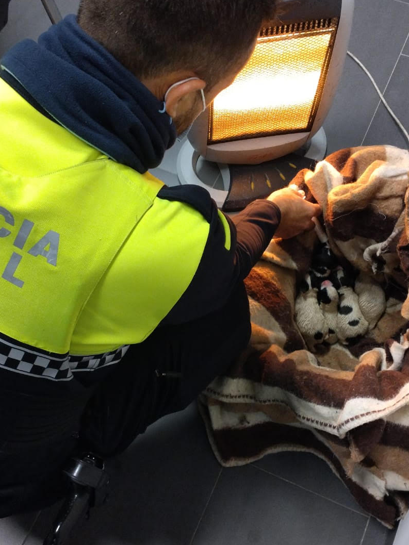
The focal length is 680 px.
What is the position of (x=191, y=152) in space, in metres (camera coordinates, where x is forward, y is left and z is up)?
(1.71, 0.03, 0.30)

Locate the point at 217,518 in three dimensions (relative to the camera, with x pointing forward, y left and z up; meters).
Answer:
(1.38, -0.03, -0.50)

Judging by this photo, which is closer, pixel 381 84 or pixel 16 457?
pixel 16 457

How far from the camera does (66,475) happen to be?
1173 mm

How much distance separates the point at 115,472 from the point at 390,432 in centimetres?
57

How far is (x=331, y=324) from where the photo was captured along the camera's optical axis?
4.86ft

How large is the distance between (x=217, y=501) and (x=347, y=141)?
0.99 meters

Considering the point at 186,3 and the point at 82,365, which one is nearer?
the point at 186,3

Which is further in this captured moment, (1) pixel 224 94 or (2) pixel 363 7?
(2) pixel 363 7

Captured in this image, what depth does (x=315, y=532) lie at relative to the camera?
1.36m

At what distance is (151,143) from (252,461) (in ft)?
2.64

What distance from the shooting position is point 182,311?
911 millimetres

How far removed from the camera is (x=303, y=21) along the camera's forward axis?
1.27 m

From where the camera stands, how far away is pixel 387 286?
1483mm

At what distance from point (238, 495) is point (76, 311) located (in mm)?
754

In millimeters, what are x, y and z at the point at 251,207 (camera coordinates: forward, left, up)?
(1263, -88, 121)

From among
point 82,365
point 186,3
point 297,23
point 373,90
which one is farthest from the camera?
point 373,90

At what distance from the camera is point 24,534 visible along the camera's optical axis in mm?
1364

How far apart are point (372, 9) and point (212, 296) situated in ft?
4.83

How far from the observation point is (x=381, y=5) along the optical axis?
207cm

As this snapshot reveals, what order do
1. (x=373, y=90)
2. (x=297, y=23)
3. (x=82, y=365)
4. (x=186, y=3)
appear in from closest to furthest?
(x=186, y=3) < (x=82, y=365) < (x=297, y=23) < (x=373, y=90)

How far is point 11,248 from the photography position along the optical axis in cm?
78

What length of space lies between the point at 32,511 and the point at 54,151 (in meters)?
0.70
